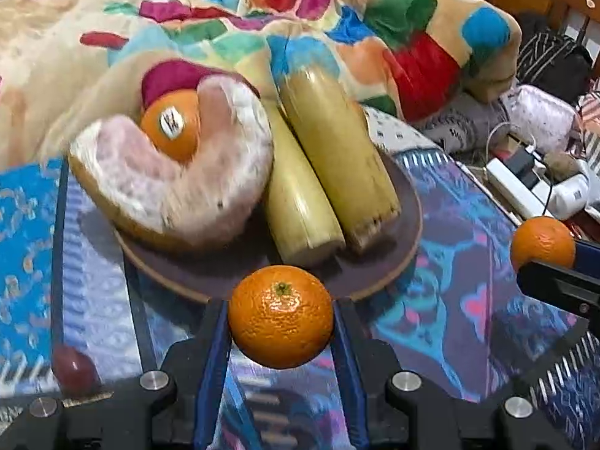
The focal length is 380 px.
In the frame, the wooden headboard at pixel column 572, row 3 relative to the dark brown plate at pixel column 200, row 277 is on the right.
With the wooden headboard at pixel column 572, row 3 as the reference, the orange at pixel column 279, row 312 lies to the left in the picture.
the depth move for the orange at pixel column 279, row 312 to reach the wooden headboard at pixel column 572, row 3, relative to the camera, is farther
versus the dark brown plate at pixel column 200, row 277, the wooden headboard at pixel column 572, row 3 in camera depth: farther
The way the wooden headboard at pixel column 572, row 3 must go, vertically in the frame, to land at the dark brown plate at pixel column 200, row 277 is down.
